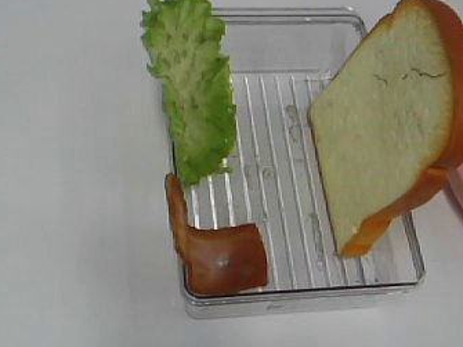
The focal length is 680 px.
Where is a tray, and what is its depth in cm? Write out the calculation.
Position in the image: (286, 51)
Endpoints: (282, 11), (304, 310)
Apparent size = sqrt((304 - 282)**2 + (310 - 11)**2) = 300 px
Physical size ~ 19.0 cm
Distance = focal length * physical size / apparent size = 680 * 19.0 / 300 = 43.1 cm
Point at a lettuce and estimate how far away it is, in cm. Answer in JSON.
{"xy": [181, 29], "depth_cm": 39.9}
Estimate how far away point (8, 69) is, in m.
0.446
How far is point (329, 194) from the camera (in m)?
0.426
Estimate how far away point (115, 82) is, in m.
0.453
